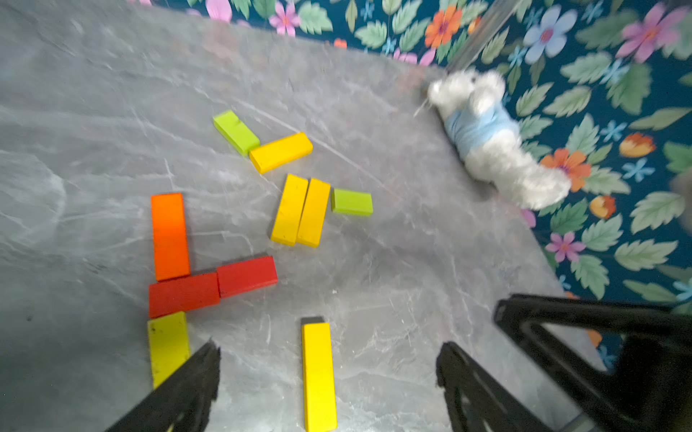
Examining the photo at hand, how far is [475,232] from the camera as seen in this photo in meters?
0.44

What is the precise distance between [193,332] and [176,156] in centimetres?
19.8

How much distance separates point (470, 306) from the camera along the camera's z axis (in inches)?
14.57

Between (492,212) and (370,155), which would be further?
(492,212)

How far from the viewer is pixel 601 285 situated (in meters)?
0.48

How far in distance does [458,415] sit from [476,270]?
37.6 cm

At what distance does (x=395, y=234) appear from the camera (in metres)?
0.37

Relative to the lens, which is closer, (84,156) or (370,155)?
(84,156)

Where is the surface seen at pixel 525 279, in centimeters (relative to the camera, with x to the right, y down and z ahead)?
(35.0, 10.5, 44.1)

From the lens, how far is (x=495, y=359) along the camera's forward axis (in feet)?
1.14

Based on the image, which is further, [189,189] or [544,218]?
[544,218]

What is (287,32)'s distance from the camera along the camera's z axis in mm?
504

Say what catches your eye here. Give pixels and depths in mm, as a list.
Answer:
- dull yellow bar (168, 346): 217 mm
- bright yellow bar (318, 373): 251 mm
- grey bench (373, 306): 314 mm
- lime green bar (352, 202): 354 mm
- red bar (182, 294): 237 mm
- orange bar (170, 236): 252 mm

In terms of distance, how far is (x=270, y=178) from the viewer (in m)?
0.34

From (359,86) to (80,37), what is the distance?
42.9 centimetres

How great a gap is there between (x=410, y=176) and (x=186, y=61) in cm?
40.1

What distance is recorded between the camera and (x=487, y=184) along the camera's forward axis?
0.52 metres

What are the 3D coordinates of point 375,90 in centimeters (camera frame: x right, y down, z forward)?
(8.6, -25.1, 50.8)
